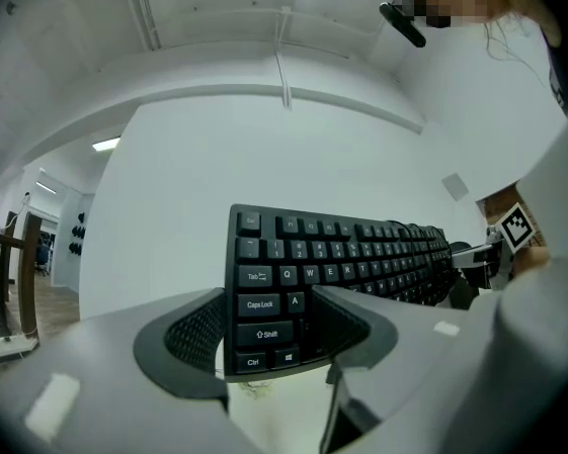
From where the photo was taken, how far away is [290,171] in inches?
25.51

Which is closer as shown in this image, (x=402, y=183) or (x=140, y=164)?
(x=140, y=164)

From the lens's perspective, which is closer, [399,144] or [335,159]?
[335,159]

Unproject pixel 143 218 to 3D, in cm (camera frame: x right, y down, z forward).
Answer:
(-58.5, -2.5, 48.8)

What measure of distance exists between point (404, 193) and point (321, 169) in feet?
1.740

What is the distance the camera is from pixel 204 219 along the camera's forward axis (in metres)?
0.537

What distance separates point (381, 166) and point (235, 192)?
0.807m

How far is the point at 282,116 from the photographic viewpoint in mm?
733

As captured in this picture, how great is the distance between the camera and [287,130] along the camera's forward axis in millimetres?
708

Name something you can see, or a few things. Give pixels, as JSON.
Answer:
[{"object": "keyboard", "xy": [282, 291]}]

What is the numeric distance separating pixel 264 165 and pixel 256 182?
96 millimetres

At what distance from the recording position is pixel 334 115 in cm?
81.4

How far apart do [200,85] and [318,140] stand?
2.718 feet

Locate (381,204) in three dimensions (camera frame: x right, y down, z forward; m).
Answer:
(0.486, -0.105, 0.696)

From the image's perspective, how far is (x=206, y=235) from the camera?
525mm

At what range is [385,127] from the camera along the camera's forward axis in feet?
2.935

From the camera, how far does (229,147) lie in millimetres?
628
